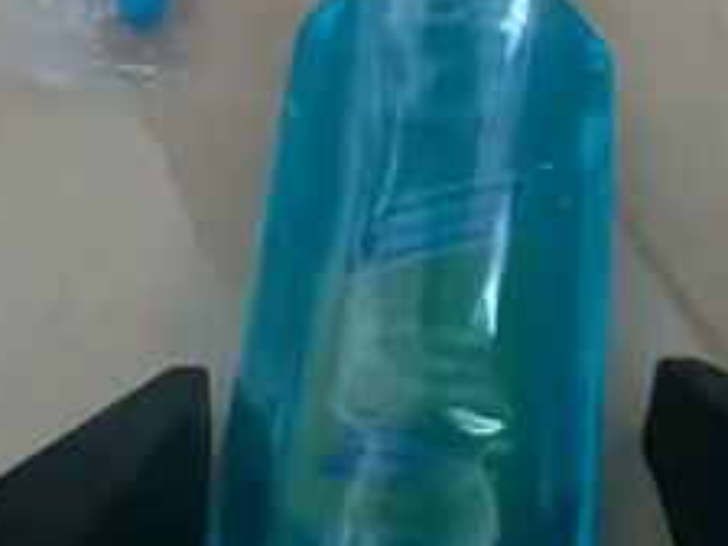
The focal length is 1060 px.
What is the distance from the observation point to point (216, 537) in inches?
3.93

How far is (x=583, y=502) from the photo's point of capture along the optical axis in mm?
99

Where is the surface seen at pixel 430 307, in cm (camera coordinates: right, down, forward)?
(0.6, 0.3, 9.8)

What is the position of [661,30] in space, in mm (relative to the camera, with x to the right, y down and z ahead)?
(37, -31, 132)

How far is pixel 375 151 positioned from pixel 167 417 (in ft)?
0.11

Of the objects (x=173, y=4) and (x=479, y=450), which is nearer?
(x=479, y=450)

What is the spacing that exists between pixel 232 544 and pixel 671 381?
4.5 cm

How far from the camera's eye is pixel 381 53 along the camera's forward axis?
0.11 meters

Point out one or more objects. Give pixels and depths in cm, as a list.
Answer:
- blue mouthwash bottle (411, 326): 9.8 cm

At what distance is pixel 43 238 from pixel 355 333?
48 millimetres

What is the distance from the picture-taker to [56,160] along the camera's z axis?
0.425ft

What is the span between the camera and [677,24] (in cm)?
13.2

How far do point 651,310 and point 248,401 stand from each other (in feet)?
0.15

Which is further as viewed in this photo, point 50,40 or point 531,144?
point 50,40

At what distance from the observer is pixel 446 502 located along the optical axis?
3.65 inches

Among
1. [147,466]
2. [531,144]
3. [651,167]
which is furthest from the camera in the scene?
[651,167]

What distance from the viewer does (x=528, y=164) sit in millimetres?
104

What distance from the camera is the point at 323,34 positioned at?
0.376 ft
